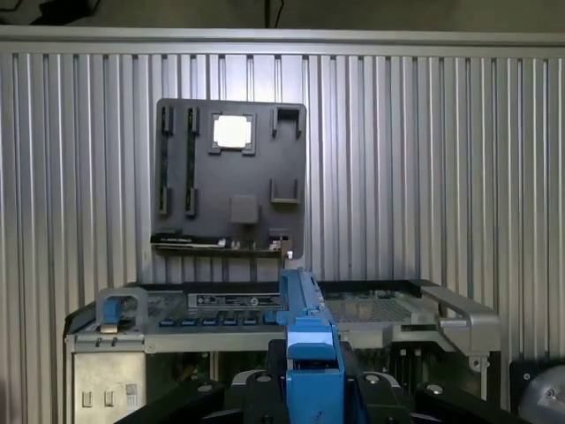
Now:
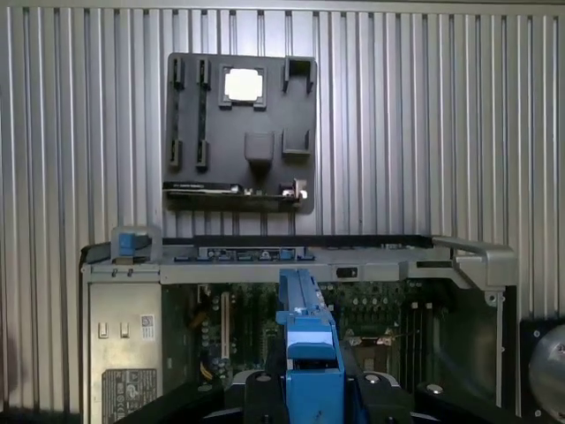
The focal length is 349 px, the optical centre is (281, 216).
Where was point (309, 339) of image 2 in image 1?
on the gripper
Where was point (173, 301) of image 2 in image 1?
[159, 360]
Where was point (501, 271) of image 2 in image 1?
[486, 336]
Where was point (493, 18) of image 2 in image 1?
[483, 62]
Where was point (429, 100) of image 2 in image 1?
[419, 143]
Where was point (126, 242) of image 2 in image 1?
[111, 310]
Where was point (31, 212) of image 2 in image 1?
[20, 257]
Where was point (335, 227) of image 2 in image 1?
[324, 272]
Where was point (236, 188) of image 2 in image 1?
[223, 242]
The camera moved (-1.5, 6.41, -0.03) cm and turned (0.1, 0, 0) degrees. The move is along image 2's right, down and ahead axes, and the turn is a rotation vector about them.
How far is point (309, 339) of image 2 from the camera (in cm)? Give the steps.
In image 1: it moves with the camera, so can't triangulate
Depth ≈ 11.3 cm
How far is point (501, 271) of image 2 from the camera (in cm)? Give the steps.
In image 1: (486, 336)
Lens distortion: small
Corrected for the turn = (486, 336) rotated by (-0.1, 0, 0) degrees = (486, 337)
Parallax in y = 337 - 271 = 66 px
Pixels from centre = 337 - 216 = 121 px
Depth = (focal length · move down - pixels from centre · move ahead) / parallax = (349 · 6.41 - 121 · (-0.03)) / 66 = (2237.09 - (-3.63)) / 66 = 2240.72 / 66 = 34.0 cm
